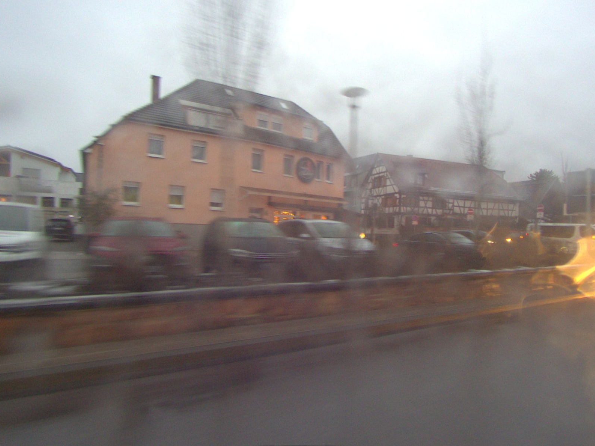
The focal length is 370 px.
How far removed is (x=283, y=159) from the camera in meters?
25.3

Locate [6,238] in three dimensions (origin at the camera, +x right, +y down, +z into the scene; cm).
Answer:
(-474, 25, 601)

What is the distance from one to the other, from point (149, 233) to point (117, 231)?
1.28 ft

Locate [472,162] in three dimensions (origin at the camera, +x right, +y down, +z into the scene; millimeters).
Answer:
(4544, -1504, 9500)

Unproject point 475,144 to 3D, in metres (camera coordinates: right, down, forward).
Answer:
(4.55, -1.93, 9.35)

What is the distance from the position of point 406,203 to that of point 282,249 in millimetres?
37502

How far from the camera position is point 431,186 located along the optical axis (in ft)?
141

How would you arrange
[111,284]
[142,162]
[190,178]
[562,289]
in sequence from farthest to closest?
[190,178]
[142,162]
[562,289]
[111,284]

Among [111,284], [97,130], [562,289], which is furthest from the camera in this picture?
[97,130]

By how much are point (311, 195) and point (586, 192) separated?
14.7 meters

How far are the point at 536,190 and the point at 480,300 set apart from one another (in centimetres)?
2723

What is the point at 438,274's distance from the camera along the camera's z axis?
7285 millimetres

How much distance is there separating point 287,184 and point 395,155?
25.6m

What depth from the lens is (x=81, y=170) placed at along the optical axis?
18.3 metres

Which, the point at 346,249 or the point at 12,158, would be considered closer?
the point at 346,249

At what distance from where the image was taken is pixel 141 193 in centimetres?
1977

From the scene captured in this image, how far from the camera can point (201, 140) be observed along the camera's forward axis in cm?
2171

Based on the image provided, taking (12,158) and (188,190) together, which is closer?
(188,190)

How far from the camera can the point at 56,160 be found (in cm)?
3955

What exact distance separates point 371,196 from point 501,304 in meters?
25.6

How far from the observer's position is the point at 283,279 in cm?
593

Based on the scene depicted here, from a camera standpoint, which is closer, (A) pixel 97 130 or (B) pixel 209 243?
(B) pixel 209 243

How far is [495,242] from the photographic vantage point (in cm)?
937
